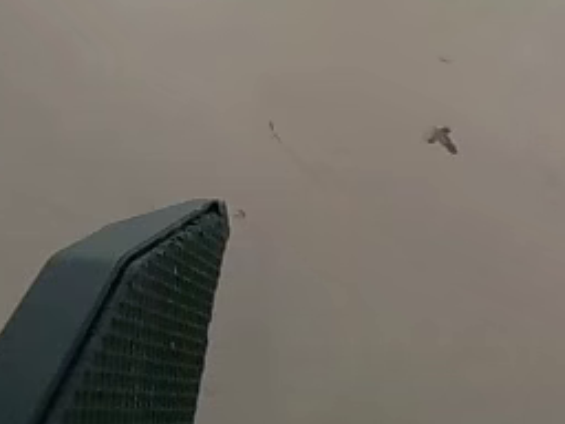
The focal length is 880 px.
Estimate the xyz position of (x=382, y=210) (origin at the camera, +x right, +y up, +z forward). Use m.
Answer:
(0.020, 0.000, 0.171)

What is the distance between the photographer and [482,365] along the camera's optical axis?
0.482ft

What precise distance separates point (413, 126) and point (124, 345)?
0.124 meters

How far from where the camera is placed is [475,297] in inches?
6.23

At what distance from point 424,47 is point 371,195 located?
5.2 cm

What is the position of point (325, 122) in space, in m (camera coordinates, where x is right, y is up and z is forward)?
(0.009, 0.019, 0.187)

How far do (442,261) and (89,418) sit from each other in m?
0.105

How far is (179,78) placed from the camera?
190 mm

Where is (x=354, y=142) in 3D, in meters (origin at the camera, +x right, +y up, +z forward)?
(0.015, 0.015, 0.183)

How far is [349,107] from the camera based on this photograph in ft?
0.626

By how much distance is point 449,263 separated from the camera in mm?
163

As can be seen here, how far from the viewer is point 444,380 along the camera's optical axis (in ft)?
0.471

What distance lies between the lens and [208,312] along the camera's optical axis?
0.100 metres

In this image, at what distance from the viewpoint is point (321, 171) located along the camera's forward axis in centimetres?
17.7

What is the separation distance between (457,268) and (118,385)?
10.0cm

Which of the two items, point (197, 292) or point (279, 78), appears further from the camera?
point (279, 78)

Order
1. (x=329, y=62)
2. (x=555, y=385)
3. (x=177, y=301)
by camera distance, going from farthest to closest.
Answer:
(x=329, y=62) → (x=555, y=385) → (x=177, y=301)

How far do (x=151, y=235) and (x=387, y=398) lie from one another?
0.211ft

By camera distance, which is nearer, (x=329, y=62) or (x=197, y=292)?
(x=197, y=292)

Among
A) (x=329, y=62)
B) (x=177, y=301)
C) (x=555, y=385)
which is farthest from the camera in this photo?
(x=329, y=62)

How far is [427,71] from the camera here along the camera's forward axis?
0.202 meters
